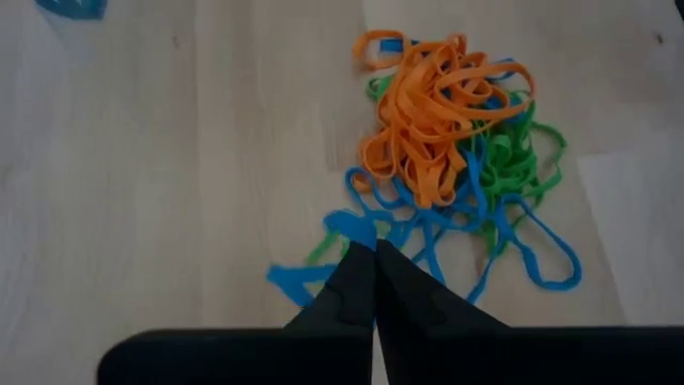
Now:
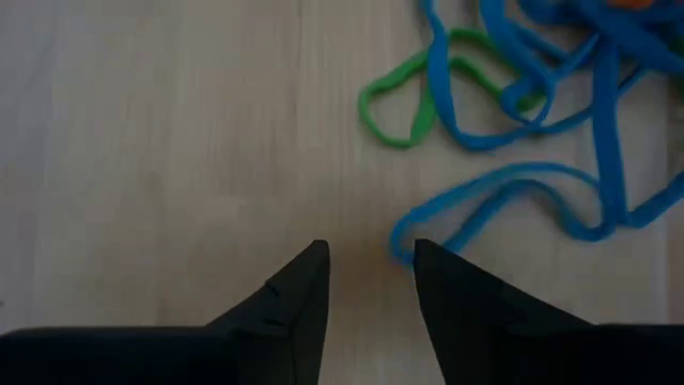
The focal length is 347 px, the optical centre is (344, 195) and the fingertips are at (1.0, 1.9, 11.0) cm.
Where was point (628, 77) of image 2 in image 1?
[438, 233]
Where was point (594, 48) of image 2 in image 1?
[420, 216]
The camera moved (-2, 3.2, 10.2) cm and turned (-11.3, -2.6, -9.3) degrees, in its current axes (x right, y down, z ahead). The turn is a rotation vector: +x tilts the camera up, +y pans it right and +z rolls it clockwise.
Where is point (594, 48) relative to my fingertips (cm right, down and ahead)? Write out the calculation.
Match in image 1: (420, 216)
Lens distortion: small
Corrected for the turn = (420, 216) rotated by (11.3, 2.6, 9.3) degrees = (438, 161)
Disparity in x = 438 − 594 = -156 px
Pixels from centre = 438 − 344 = 94 px
Depth = (focal length × move right − pixels from centre × move ahead) ÷ disparity = (347 × (-2) − 94 × 10.2) ÷ (-156) = (-694 − 958.8) ÷ (-156) = -1652.8 ÷ (-156) = 10.6 cm
Right of the camera ≈ 7.8 cm
Down from the camera ≈ -4.6 cm
Offset = (right, down, depth) − fingertips = (7.8, -4.6, 10.6) − (1.0, 1.9, 11.0) = (6.8, -6.5, -0.4) cm
Would closing now pinch that exact spot? no
